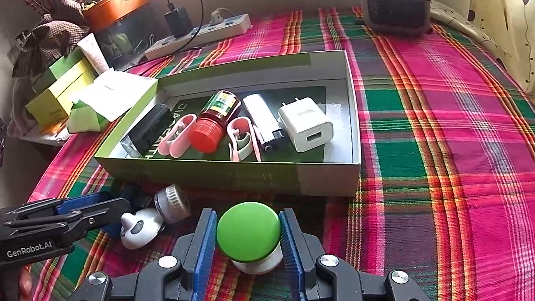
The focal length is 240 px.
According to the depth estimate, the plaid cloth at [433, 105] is 7 in from the camera.
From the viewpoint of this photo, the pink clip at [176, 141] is 9 in away.
